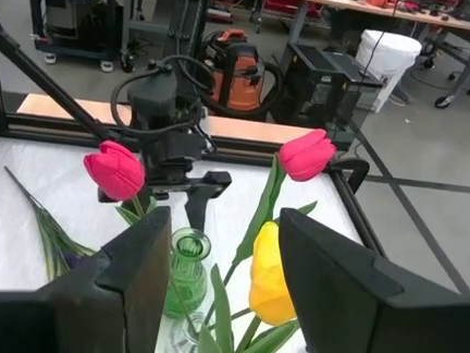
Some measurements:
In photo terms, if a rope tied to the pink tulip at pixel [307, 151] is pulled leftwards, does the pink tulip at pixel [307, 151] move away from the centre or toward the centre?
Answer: toward the centre
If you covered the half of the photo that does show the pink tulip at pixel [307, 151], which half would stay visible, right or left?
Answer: left
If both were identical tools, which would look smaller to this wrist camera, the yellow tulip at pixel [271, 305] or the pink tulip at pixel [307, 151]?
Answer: the pink tulip
